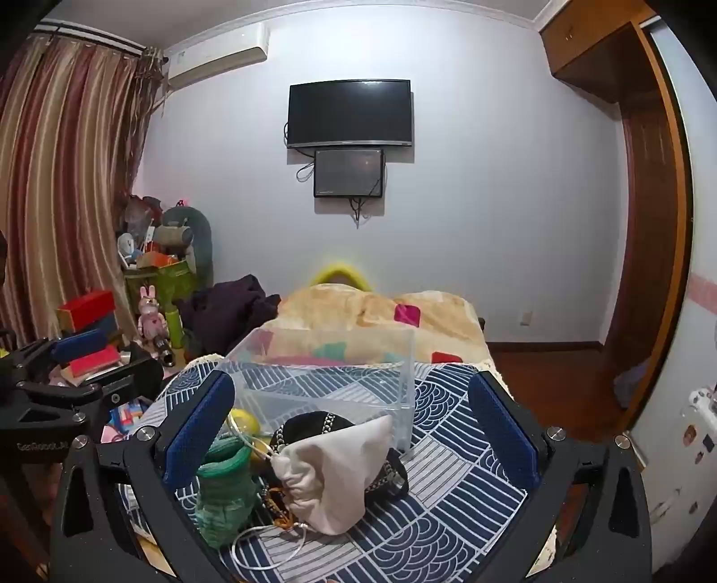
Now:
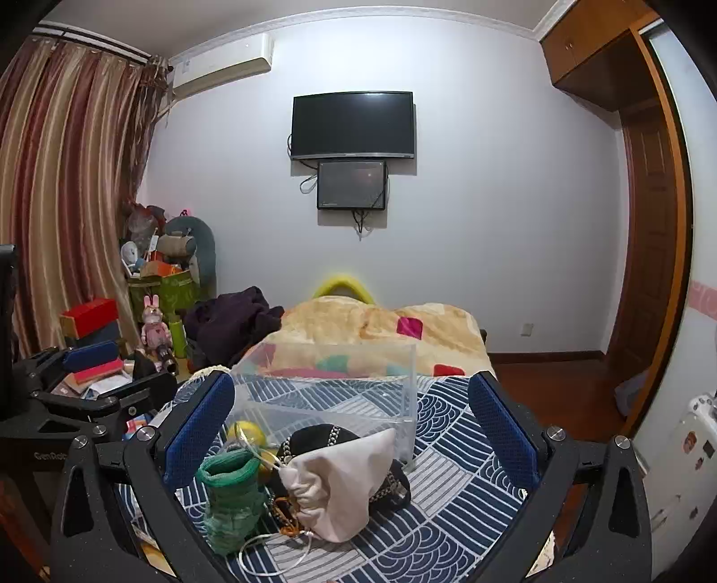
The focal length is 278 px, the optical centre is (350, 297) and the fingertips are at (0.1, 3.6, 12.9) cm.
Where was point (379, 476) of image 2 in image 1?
[375, 466]
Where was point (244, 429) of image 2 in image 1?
[236, 417]
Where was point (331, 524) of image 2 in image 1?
[326, 516]
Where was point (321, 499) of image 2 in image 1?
[314, 490]
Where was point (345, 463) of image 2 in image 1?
[339, 451]
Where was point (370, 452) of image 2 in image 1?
[365, 440]
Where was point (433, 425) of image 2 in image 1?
[431, 413]
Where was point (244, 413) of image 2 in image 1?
[239, 401]
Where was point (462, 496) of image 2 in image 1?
[461, 486]
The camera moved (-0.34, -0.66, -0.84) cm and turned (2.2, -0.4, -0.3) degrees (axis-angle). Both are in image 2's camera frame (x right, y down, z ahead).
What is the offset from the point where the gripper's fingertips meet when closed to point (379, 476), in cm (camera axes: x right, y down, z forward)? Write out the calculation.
Same point in image 1: (375, 466)
Lens distortion: too large to triangulate
Estimated depth ≈ 18.1 cm
Right of the camera ≈ 2.3 cm
Down from the camera ≈ 13.8 cm
From the fingertips = (right, down, depth) - fingertips = (2.3, 13.8, 18.1) - (0.1, 3.6, 12.9) = (2.2, 10.2, 5.2) cm
Would closing now pinch that exact spot? no
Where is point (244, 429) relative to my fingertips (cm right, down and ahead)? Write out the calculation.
Same point in image 1: (236, 417)
Lens distortion: too large to triangulate
Estimated depth ≈ 28.4 cm
Right of the camera ≈ -12.5 cm
Down from the camera ≈ 15.5 cm
From the fingertips = (right, down, depth) - fingertips = (-12.5, 15.5, 28.4) - (0.1, 3.6, 12.9) = (-12.6, 11.9, 15.5) cm
Would closing now pinch that exact spot? no
